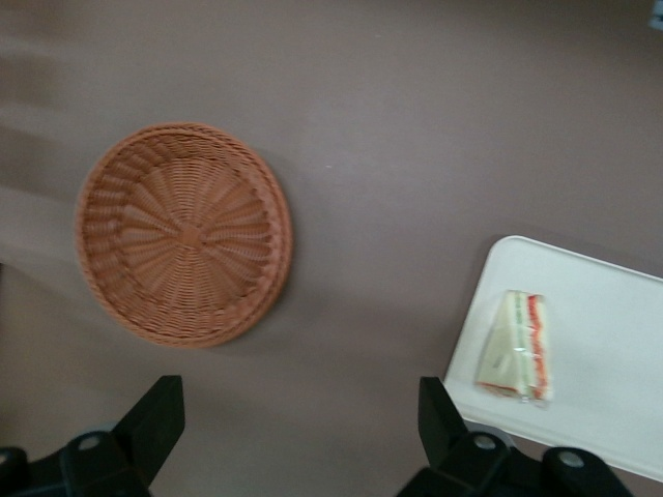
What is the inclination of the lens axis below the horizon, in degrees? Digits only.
83
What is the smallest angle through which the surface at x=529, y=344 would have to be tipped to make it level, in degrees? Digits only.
50
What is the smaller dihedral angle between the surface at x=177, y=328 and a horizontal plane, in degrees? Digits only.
56
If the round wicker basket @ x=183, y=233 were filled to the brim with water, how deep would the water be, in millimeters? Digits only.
44
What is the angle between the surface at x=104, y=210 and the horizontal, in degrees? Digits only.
54
